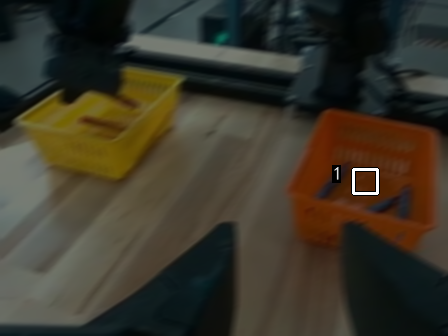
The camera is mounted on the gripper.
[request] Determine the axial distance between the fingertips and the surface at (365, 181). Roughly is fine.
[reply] 31 cm
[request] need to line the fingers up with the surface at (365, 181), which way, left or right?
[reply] Right
